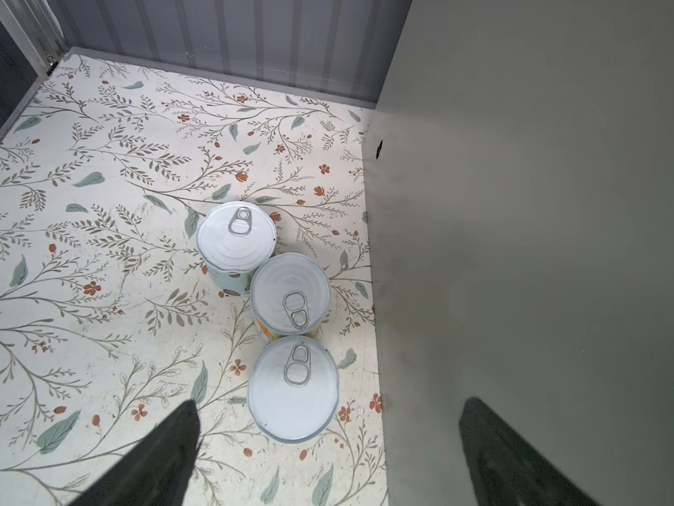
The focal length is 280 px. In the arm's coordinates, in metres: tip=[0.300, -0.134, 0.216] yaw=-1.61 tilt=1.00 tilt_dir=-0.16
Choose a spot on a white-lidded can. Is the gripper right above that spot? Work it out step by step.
White-lidded can: pixel (235, 234)
Going straight down, the gripper lands at: (294, 424)
Gap right in the image: about -0.065 m
Gap up in the image: about 0.151 m
Image right, in the arm's axes = (cos(yaw), sin(yaw)) = (cos(-1.61), sin(-1.61)) = (-0.039, -0.999)
Image up, in the arm's axes = (-sin(yaw), cos(yaw)) = (0.999, -0.039)
Move = gap right * image right + gap up * image up = -0.065 * (-0.039, -0.999) + 0.151 * (0.999, -0.039) = (0.153, 0.059) m
Target = tip + move = (0.300, -0.134) + (0.153, 0.059) = (0.453, -0.075) m
Distance to move = sqrt(0.153^2 + 0.059^2) = 0.164 m
Lined up (within 0.02 m)? 0.164 >= 0.02, so no
